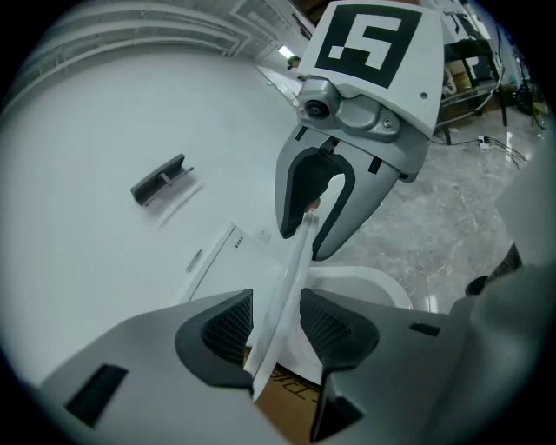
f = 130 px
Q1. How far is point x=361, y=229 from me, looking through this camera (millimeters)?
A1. 906 millimeters, roughly.

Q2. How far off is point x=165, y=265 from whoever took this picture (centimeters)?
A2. About 44.4 centimeters from the camera.

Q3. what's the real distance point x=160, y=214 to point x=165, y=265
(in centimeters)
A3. Approximately 22.9 centimeters.

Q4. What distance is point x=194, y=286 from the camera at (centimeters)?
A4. Roughly 30.7 centimeters from the viewpoint.

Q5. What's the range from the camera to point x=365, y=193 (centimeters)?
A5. Point x=365, y=193 sits about 7.4 centimeters away.

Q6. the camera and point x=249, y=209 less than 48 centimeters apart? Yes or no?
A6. no

